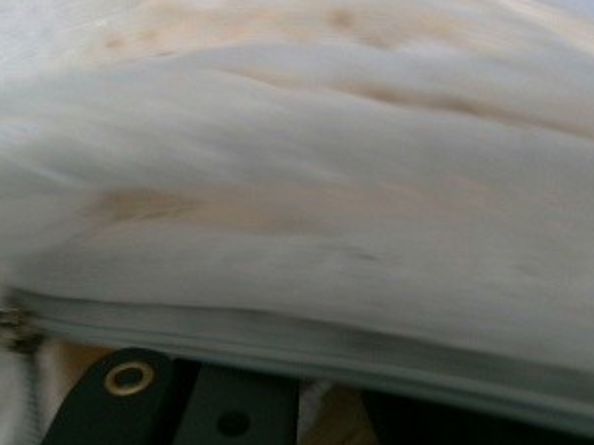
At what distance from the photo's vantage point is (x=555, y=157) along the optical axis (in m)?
0.21

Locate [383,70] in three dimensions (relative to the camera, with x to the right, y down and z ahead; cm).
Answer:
(4.4, -8.0, 22.6)

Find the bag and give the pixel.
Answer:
[321, 180]

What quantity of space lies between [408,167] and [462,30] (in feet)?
0.35

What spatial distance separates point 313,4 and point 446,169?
0.414ft

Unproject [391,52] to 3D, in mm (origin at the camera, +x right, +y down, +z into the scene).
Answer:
(50, -92, 234)

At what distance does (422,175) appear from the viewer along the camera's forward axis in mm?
190

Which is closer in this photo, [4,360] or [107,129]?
[4,360]

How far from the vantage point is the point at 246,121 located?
7.56 inches

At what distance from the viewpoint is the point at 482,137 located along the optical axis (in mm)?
210

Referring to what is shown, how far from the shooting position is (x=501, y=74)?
23.1cm

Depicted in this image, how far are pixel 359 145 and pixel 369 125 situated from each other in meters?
0.01

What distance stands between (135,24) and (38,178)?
111mm

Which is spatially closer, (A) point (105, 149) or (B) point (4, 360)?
(B) point (4, 360)

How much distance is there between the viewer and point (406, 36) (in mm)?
241

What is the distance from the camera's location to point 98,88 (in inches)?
7.59

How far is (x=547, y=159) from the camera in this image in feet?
0.68

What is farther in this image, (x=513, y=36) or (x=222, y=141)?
(x=513, y=36)
